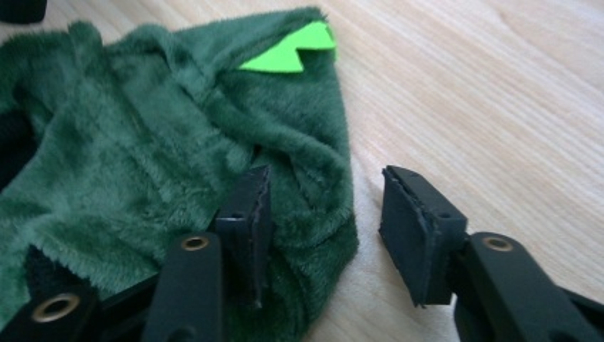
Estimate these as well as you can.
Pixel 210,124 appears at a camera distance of 12 centimeters.
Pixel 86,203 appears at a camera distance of 10 centimeters.
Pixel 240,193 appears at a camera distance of 8 centimeters.
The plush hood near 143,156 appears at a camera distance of 11 centimeters.
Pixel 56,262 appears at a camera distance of 8 centimeters.
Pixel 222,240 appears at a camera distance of 7 centimeters.
